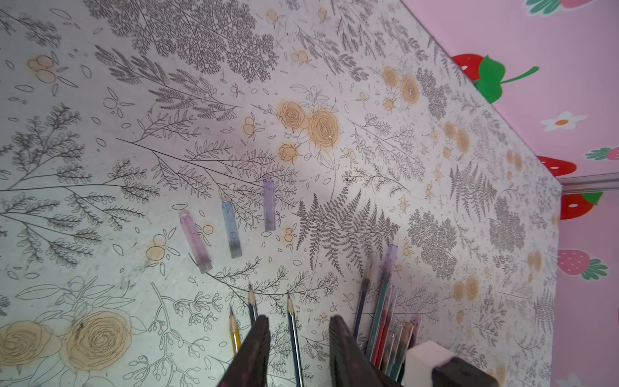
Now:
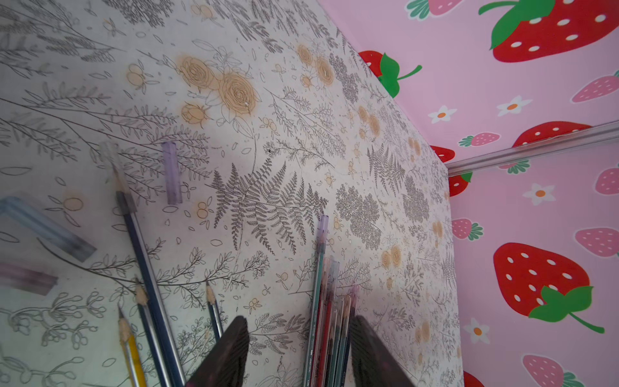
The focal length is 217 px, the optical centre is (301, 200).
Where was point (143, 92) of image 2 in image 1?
[253, 139]
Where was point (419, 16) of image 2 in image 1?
[543, 12]
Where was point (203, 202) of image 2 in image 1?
[289, 228]
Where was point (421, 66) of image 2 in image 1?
[538, 67]
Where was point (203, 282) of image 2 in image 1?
[285, 295]
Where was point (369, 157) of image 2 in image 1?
[452, 179]
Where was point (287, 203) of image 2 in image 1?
[358, 229]
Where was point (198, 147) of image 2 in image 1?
[289, 181]
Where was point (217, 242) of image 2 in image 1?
[297, 262]
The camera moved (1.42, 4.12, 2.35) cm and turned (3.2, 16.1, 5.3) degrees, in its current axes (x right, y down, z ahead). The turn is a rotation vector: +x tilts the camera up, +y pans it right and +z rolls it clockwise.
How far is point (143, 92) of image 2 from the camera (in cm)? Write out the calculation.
Same point in image 1: (253, 139)
Lens distortion: small, but non-square pixels can throw off triangulation
Depth by eye ~ 16.6 cm
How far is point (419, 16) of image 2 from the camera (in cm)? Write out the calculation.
Same point in image 1: (543, 12)
Lens distortion: small, but non-square pixels can throw off triangulation
Depth by eye ~ 36.8 cm
